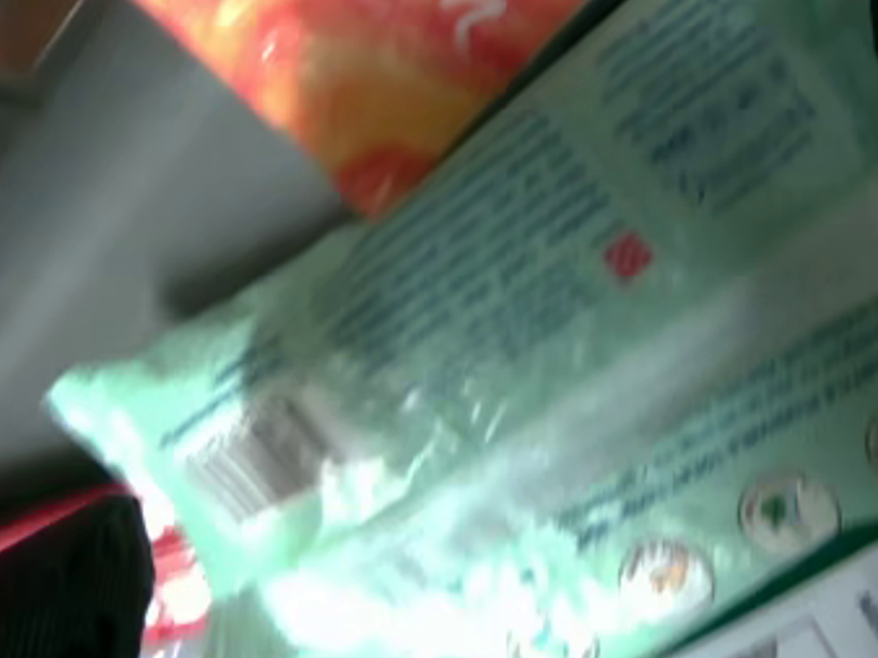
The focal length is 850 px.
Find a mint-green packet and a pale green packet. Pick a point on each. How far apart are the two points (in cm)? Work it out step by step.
Mint-green packet: pixel (676, 339), depth ≈ 11.1 cm
Pale green packet: pixel (596, 240), depth ≈ 11.1 cm
Difference across the image ≈ 1.7 cm
Depth difference = 11.1 − 11.1 = 0.0 cm
Distance = √(difference across the image² + depth difference²) = √(1.7² + 0.0²) = 1.7 cm
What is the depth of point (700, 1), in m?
0.109
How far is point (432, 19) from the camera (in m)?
0.110
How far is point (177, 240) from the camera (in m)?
0.142
